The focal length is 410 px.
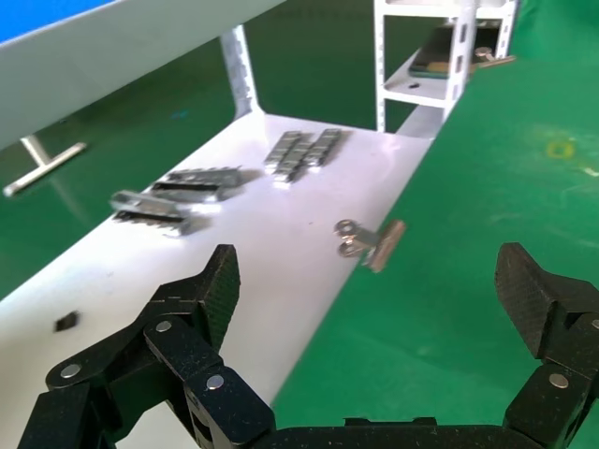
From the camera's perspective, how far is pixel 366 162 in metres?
0.695

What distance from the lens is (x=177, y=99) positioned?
7.873 feet

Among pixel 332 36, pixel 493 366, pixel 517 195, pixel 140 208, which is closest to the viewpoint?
pixel 493 366

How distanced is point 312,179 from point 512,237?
1.176 ft

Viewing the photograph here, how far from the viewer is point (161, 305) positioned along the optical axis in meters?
0.122

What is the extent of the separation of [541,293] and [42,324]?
57.3 centimetres

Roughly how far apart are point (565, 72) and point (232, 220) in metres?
0.573

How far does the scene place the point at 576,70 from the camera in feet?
2.000

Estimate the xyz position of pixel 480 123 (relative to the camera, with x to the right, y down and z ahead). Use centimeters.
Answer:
(25.0, -14.1, 54.2)

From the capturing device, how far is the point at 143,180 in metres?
1.862

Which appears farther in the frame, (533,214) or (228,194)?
(228,194)

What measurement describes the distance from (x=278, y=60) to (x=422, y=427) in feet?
9.597

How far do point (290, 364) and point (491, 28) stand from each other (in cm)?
166.6

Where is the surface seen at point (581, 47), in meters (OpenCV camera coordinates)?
(0.786, -0.496, 1.062)

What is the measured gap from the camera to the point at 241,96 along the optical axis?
86.9cm

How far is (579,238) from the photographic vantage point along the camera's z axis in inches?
14.89

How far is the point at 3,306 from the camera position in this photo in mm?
556

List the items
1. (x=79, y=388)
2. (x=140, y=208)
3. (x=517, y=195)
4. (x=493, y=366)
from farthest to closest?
(x=140, y=208) > (x=517, y=195) > (x=493, y=366) > (x=79, y=388)

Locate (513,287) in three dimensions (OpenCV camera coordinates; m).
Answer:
(0.076, 0.022, 0.137)

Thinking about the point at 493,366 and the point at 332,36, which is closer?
the point at 493,366

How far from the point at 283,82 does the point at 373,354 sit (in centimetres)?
240.4

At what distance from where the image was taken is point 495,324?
0.327m

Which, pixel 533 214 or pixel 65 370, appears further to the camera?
pixel 533 214
